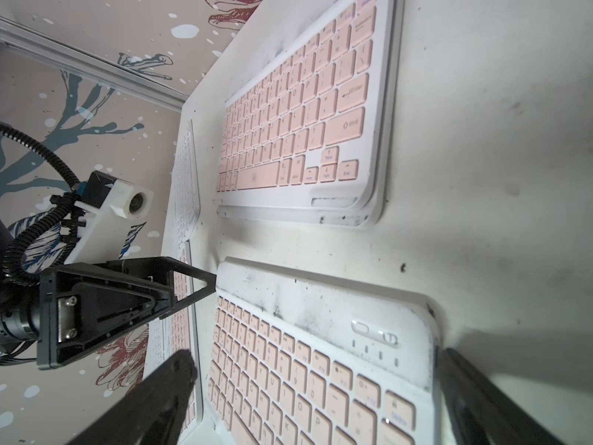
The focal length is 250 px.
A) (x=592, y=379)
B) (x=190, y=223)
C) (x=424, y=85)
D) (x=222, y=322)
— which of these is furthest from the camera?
(x=190, y=223)

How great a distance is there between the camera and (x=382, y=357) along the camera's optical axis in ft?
0.366

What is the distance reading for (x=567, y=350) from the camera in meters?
0.069

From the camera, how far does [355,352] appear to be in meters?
0.124

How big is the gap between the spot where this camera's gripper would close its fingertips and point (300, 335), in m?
0.068

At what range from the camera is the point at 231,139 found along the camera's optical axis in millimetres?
298

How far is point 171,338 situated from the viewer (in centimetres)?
44.3

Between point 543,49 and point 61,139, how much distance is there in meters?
0.810

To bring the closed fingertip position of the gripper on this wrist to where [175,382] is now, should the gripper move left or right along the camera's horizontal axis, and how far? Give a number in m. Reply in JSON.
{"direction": "left", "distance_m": 0.049}

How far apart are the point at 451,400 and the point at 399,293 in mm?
41

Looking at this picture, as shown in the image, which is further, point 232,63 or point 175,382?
point 232,63

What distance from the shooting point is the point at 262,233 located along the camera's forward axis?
230 millimetres

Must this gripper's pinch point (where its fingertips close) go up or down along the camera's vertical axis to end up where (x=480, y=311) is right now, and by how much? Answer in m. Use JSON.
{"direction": "up", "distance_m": 0.019}

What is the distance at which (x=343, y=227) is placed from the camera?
0.487 feet

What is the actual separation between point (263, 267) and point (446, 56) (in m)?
0.183

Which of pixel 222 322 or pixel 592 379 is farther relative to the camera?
pixel 222 322

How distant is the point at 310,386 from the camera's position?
0.492 feet

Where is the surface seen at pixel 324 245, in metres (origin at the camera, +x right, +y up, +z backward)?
(0.019, -0.014, -0.160)

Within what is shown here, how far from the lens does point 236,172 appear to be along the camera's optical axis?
0.273 metres

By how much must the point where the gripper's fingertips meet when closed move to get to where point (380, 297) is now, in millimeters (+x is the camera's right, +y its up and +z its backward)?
(34, 16, -24)

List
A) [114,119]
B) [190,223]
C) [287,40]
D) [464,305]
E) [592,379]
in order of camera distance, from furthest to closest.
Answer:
[114,119]
[190,223]
[287,40]
[464,305]
[592,379]

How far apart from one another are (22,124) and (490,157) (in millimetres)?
819

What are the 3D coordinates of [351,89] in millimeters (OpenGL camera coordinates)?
(31, 70, -138)

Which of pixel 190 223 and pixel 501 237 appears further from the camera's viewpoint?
pixel 190 223

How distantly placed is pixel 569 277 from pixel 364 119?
10.0cm

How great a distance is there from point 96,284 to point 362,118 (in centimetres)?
20.9

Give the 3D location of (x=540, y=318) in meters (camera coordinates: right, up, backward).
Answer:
(0.078, -0.028, -0.074)
